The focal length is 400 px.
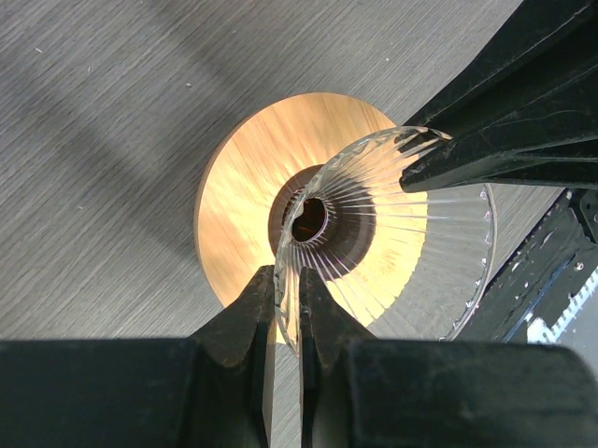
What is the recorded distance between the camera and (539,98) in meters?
0.100

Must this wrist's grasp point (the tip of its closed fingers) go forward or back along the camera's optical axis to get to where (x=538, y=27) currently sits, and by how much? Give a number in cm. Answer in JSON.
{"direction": "back", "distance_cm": 5.1}

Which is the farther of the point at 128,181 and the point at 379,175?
the point at 128,181

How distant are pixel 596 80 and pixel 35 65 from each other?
0.243 metres

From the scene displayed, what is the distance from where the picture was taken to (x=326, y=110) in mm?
180

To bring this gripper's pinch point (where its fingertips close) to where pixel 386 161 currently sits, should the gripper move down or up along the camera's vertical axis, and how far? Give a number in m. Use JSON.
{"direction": "up", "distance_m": 0.043}

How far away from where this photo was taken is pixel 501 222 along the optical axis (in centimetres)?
37.8

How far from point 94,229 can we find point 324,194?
5.51 inches

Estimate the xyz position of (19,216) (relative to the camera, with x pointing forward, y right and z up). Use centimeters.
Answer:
(21.8, -15.4, 0.4)

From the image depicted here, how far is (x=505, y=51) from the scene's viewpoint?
106 mm

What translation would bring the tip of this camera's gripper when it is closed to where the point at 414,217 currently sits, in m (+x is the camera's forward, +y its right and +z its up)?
(0.036, 0.057, 0.022)

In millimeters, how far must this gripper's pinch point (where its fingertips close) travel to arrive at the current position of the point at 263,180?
45

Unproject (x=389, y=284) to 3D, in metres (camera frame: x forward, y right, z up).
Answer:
(0.196, 0.044, -0.029)

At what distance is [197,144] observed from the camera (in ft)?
0.824

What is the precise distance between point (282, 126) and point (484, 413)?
6.08 inches

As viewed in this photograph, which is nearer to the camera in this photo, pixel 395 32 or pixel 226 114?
pixel 226 114

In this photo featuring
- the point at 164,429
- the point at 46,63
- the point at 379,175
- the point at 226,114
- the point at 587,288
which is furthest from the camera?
the point at 587,288

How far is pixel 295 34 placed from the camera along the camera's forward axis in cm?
26.6

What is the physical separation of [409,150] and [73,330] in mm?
218

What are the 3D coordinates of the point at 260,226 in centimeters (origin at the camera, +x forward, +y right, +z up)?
(17.5, -1.7, -0.1)

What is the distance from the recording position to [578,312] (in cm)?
45.1

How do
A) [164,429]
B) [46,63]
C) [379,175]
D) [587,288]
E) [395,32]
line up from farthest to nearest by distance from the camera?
1. [587,288]
2. [395,32]
3. [46,63]
4. [379,175]
5. [164,429]

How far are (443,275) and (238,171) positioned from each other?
0.102 metres

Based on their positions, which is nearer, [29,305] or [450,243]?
[450,243]

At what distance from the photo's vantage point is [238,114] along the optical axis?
10.20 inches

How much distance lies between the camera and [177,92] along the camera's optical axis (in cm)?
24.2

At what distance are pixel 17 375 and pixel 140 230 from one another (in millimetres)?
226
